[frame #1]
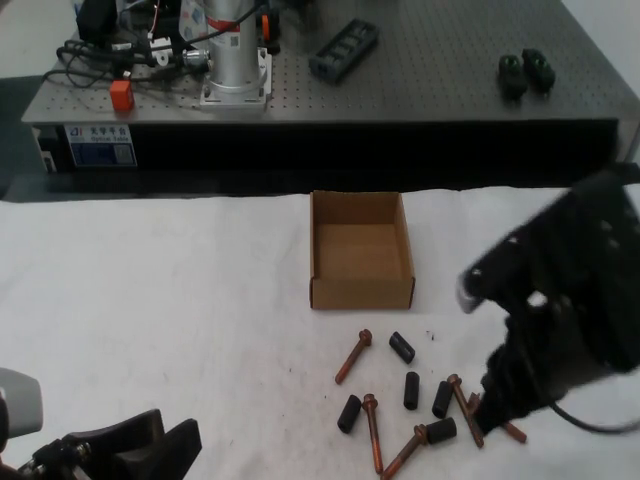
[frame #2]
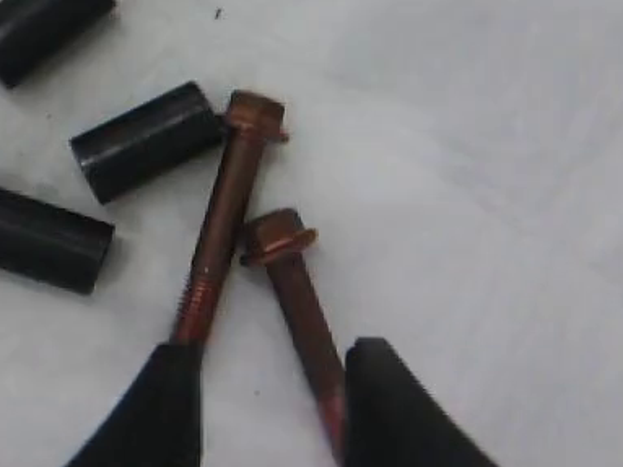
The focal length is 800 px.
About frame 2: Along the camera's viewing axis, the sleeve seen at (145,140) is 7.4 in out.
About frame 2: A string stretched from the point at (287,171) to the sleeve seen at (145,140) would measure 1.6 in.
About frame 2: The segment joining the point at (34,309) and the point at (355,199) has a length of 3.4 in.
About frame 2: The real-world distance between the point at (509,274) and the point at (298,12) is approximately 3.6 in.
